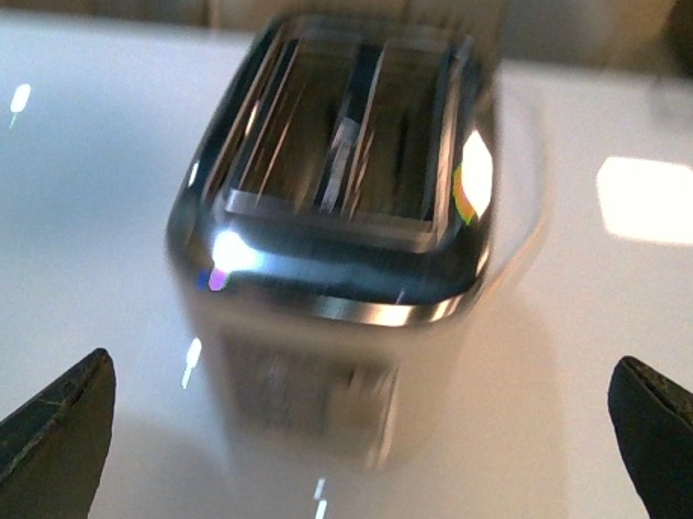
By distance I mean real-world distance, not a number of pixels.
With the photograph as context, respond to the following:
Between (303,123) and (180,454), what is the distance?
225 mm

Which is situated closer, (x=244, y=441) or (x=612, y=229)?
(x=244, y=441)

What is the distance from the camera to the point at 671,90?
0.67 meters

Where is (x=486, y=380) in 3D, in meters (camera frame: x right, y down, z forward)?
(0.099, 0.086, 0.437)

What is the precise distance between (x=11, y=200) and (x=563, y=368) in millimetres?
487

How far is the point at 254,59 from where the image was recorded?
1.170 ft

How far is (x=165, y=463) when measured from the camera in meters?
0.38

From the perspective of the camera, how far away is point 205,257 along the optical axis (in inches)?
10.21

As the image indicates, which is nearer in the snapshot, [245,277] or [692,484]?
[692,484]

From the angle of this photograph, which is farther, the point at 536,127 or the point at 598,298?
the point at 536,127

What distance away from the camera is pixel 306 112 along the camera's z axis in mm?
371

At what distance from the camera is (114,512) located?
362mm

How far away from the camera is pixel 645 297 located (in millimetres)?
493

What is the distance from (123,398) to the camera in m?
0.41

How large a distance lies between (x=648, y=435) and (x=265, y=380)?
229mm

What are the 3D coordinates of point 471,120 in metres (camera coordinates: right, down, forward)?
(0.066, -0.074, 0.322)

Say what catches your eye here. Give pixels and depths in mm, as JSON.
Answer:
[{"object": "blurred toaster", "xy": [342, 173], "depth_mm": 293}]
